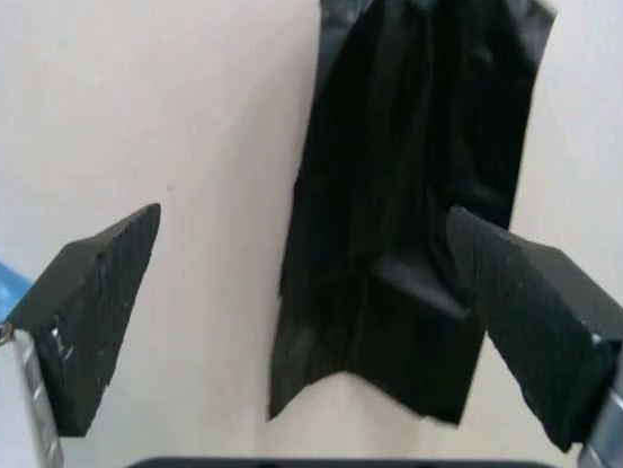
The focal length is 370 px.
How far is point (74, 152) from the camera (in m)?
0.43
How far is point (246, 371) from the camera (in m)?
0.53
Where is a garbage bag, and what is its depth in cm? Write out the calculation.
Pixel: (434, 40)
Opposite edges: (299, 171), (511, 202)
Size in the image = √((511 − 299)² + (202 − 171)²) = 214 px
Actual size ≈ 24.7 cm
Depth = focal length × actual size ÷ size in the image = 370 × 24.7 ÷ 214 = 42.7 cm
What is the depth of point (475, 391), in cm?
59.8
